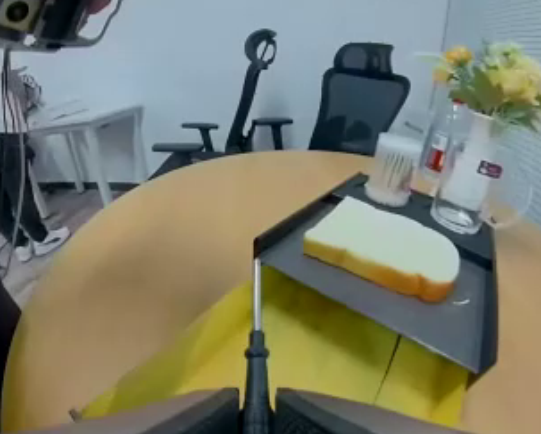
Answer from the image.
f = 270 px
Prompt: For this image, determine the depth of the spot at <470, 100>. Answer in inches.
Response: 13.3 inches.

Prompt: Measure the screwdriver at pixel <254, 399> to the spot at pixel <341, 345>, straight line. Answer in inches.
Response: 5.7 inches.

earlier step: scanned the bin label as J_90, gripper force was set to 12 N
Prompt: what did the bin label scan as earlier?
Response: the bin label scanned as J_90.

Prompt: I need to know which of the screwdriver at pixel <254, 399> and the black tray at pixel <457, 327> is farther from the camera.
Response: The black tray.

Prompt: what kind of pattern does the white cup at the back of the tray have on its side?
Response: vertical ridges

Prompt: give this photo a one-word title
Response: workspace

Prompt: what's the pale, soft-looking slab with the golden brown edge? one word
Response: bread

